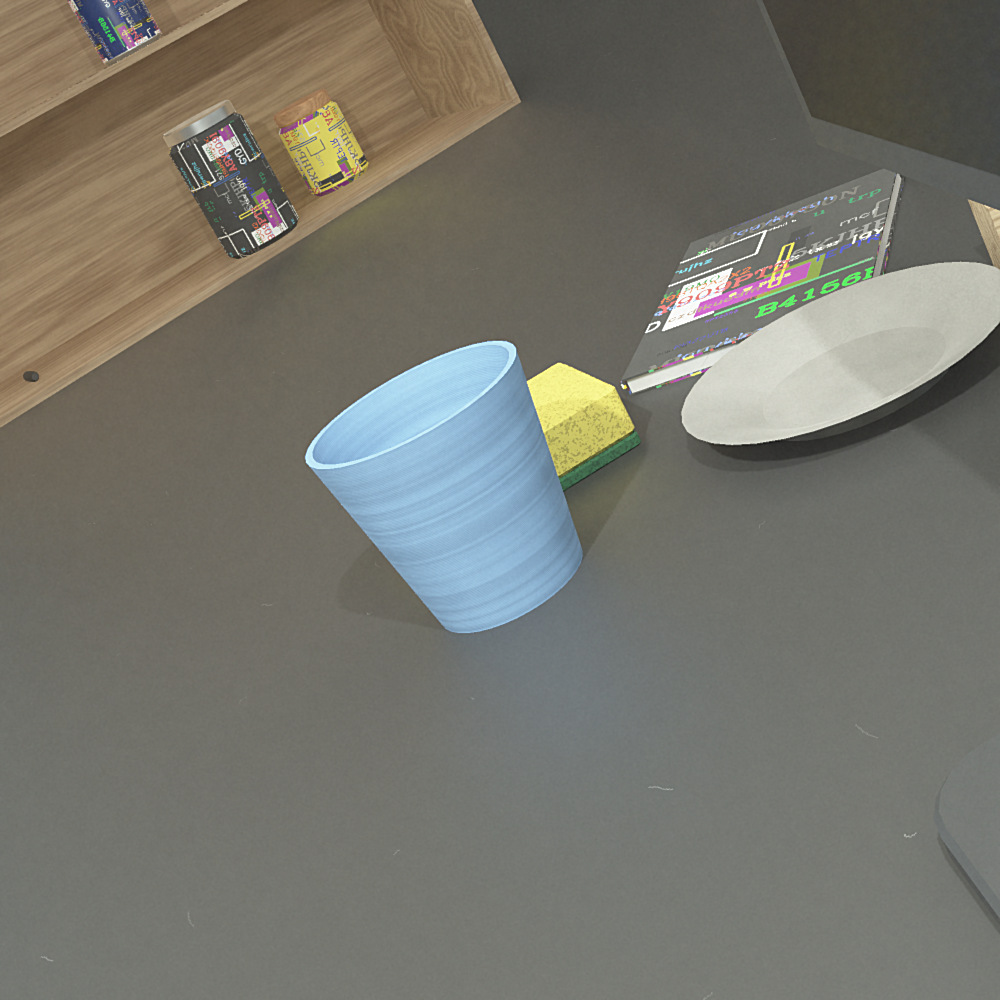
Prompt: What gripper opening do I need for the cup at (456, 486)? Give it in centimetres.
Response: Approx. 7.6 cm.

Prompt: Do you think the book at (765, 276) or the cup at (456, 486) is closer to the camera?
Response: The cup.

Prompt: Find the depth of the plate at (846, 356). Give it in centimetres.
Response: Approx. 66.5 cm.

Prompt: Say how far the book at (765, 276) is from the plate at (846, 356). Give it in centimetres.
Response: Approx. 13.5 cm.

